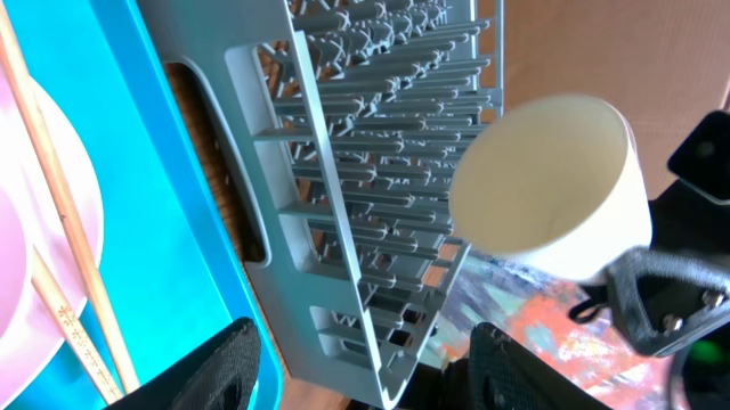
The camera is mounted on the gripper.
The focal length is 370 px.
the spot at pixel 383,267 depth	49.8 centimeters.
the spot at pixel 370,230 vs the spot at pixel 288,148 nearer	The spot at pixel 288,148.
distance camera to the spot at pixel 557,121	15.9 centimeters.
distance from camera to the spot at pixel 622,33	66.9 centimeters.
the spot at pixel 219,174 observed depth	26.8 centimeters.
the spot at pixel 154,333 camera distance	23.4 centimeters.
